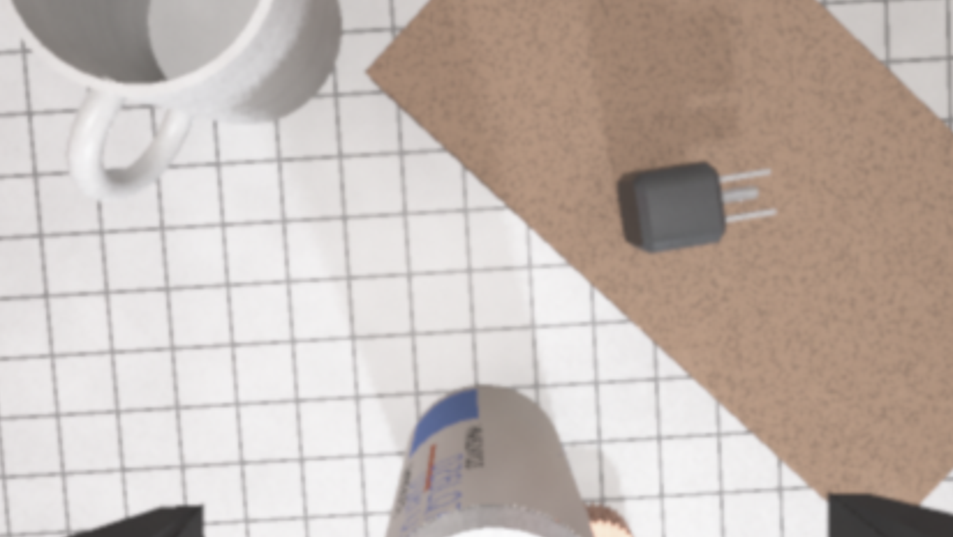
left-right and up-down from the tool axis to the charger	right 57 mm / up 54 mm
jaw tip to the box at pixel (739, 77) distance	182 mm
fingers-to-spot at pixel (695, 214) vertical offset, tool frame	up 52 mm
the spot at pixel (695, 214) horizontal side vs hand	right
